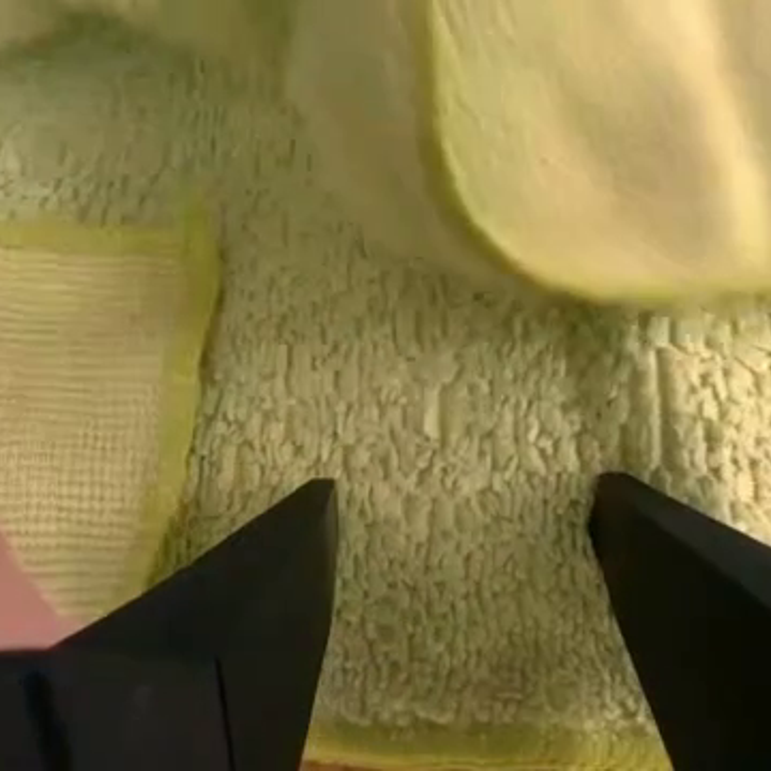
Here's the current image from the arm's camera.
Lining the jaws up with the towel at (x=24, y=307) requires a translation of 7.6 cm left and 2.7 cm up.
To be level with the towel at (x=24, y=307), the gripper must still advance 2.1 cm.
